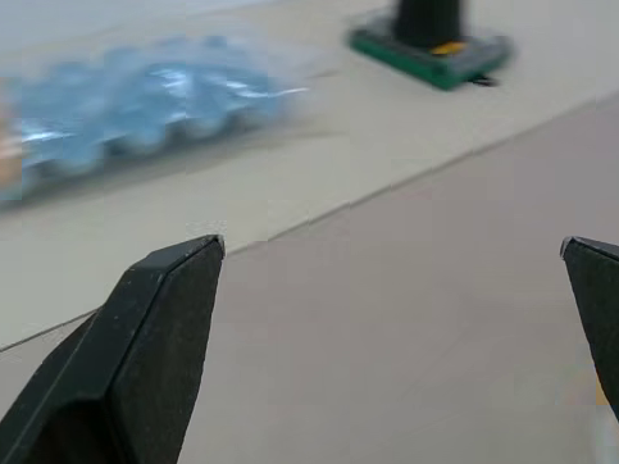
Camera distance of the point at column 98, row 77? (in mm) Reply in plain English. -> Measured from the camera, the point at column 98, row 77 is 373mm away.
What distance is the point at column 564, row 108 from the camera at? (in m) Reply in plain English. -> The camera sees the point at column 564, row 108 at a depth of 0.441m.
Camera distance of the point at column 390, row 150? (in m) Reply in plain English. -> Seen from the camera, the point at column 390, row 150 lies at a depth of 0.389m.
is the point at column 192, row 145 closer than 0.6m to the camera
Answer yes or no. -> Yes.
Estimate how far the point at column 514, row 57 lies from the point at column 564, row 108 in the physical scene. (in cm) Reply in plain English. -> The segment joining the point at column 564, row 108 and the point at column 514, row 57 has a length of 11.9cm.
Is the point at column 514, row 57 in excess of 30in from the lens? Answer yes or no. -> No.
